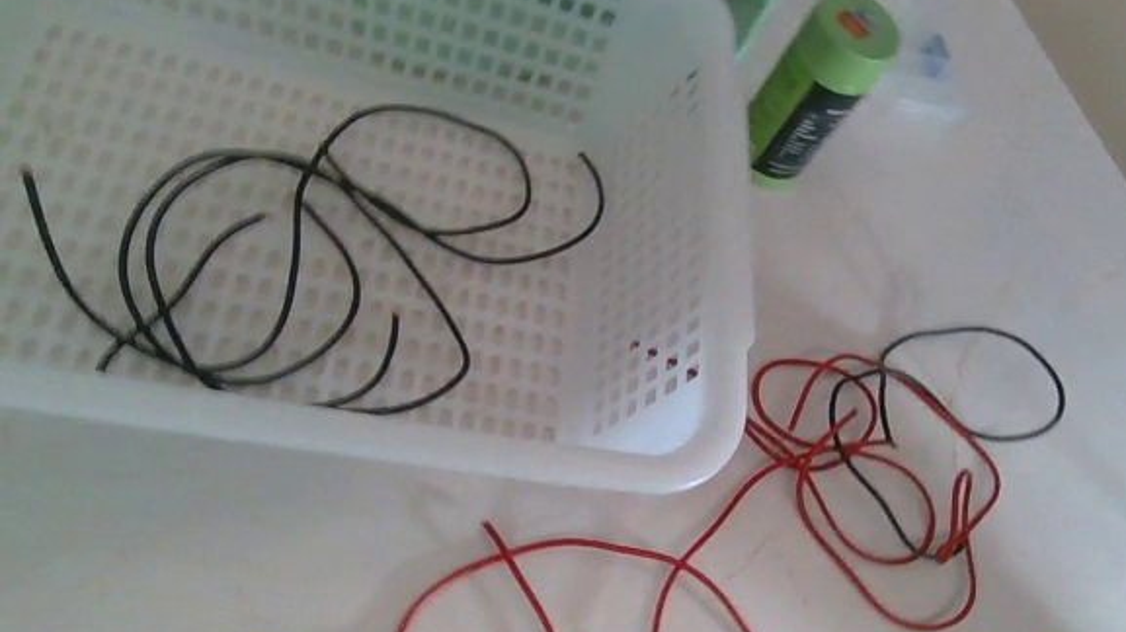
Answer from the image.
Compute the depth of the small green cylinder in camera coordinates.
1: 115 cm
2: 38 cm
3: 200 cm
4: 66 cm
2

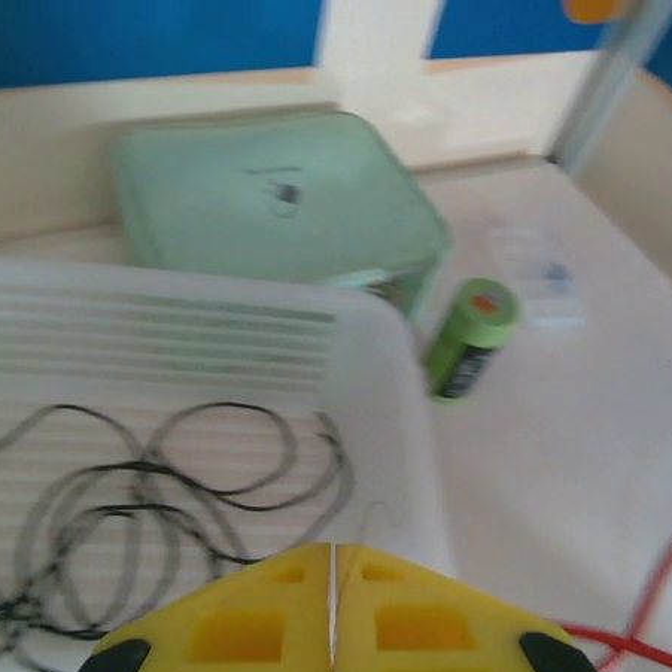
Compute the depth of the small green cylinder in camera coordinates.
1: 24 cm
2: 42 cm
2

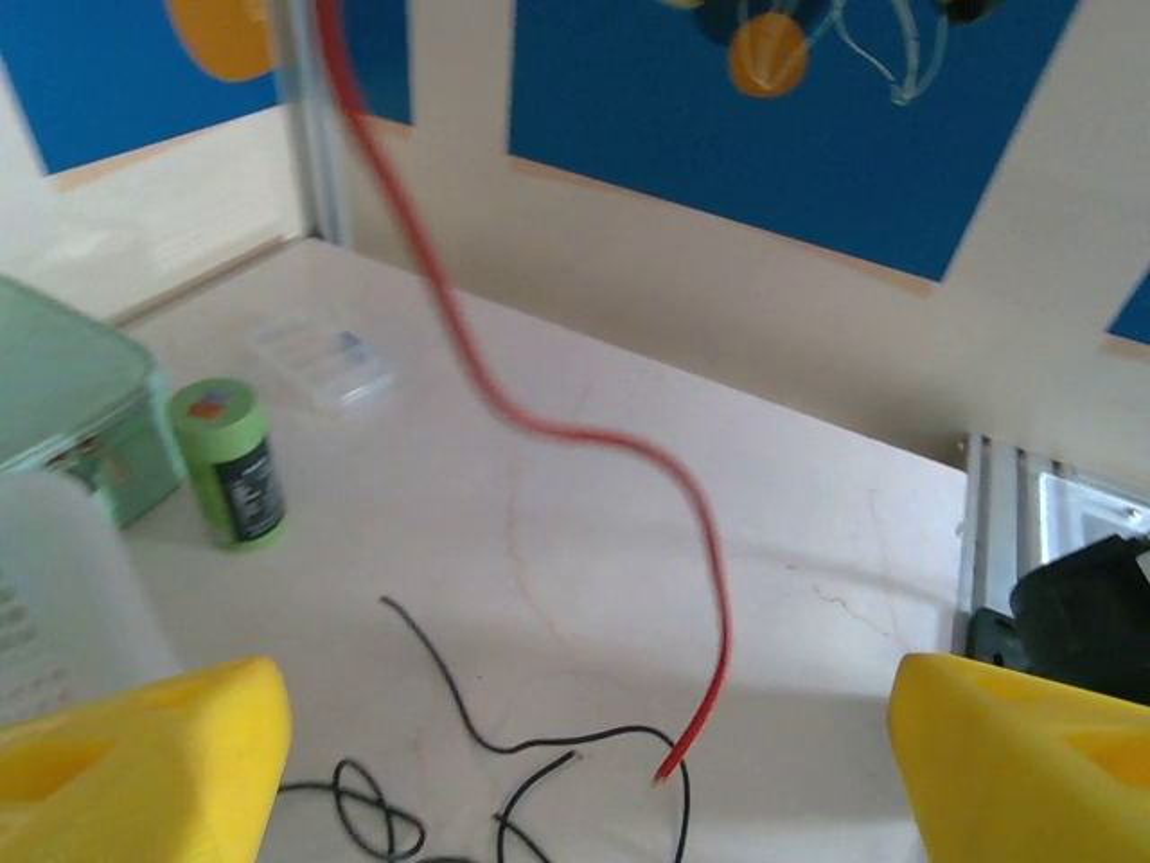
Compute the depth of the green bottle in camera coordinates.
1: 64 cm
2: 40 cm
3: 168 cm
4: 104 cm
2

